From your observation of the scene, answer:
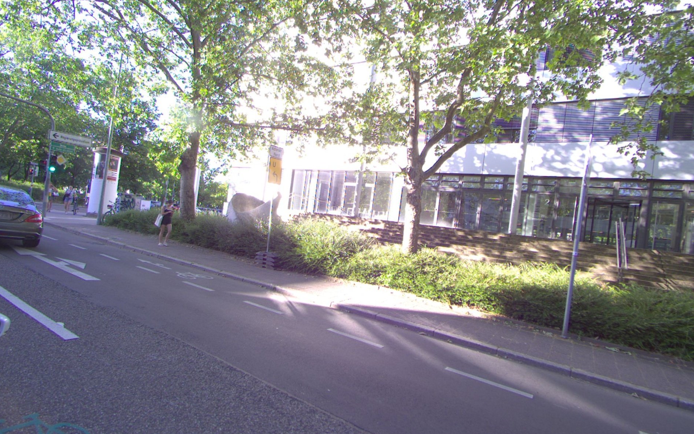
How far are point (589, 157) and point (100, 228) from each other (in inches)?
719

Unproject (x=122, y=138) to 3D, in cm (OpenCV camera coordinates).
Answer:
(-2487, -828, 4074)

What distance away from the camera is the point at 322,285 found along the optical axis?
29.4 ft

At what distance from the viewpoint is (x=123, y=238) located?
1388cm

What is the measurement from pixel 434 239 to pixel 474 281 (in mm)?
8174

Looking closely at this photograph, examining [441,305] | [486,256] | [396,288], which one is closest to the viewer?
[441,305]

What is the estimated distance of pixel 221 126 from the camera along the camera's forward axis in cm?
1695

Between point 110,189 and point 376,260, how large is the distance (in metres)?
20.3

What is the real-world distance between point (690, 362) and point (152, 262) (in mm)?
11853

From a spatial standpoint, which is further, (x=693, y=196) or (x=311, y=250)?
(x=693, y=196)

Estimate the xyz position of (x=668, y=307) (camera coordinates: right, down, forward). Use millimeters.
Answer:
(5961, 1621, 6617)

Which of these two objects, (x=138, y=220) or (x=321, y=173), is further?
(x=321, y=173)

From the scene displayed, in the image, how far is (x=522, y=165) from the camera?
15894 millimetres

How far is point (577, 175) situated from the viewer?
1803cm

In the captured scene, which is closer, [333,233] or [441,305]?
[441,305]

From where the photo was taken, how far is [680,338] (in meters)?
5.98

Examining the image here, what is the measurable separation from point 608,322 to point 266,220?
10.7m

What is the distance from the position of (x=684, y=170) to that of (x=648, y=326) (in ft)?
45.9

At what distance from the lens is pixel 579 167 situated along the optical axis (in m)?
18.0

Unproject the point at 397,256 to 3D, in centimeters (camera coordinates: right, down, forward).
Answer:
(131, 99, 944)

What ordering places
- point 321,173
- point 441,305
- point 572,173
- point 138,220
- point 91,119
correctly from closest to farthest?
1. point 441,305
2. point 138,220
3. point 572,173
4. point 321,173
5. point 91,119

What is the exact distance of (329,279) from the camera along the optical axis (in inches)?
390

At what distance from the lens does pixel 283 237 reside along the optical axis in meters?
11.3
